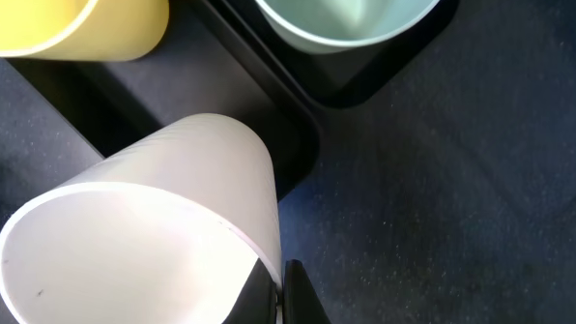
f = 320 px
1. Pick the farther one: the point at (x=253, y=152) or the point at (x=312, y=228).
point at (x=312, y=228)
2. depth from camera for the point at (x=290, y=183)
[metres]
0.191
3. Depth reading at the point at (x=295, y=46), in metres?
0.173
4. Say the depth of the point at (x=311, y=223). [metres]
0.196
